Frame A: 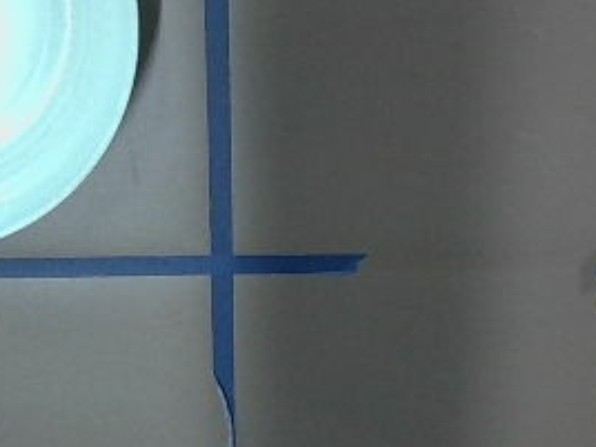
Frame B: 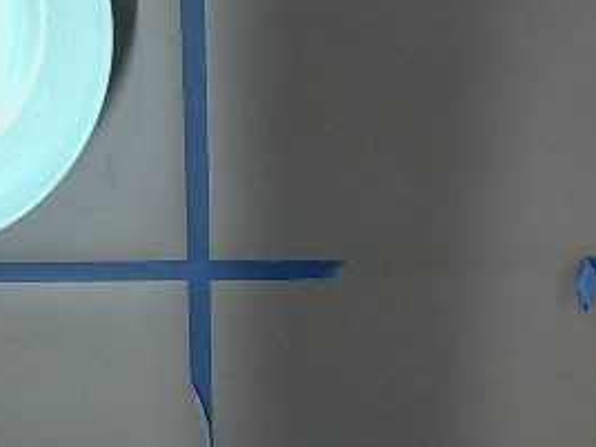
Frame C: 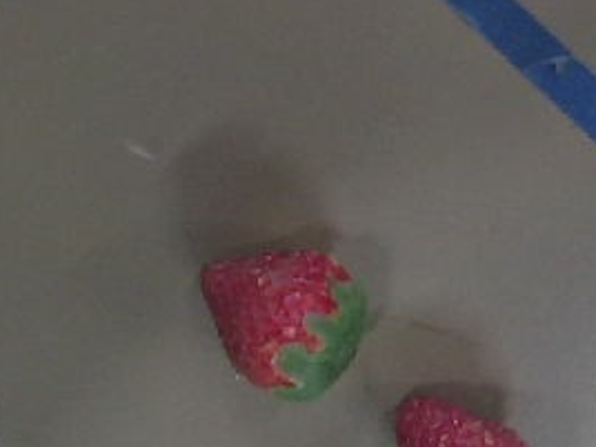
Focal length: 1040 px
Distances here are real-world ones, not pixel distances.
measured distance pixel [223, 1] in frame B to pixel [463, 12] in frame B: 10 cm
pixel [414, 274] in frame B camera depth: 47 cm
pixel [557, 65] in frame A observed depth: 43 cm
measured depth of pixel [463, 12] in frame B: 42 cm
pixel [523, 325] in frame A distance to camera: 49 cm
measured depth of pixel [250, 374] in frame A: 49 cm
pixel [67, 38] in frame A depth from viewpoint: 41 cm
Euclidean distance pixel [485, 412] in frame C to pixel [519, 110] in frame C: 8 cm
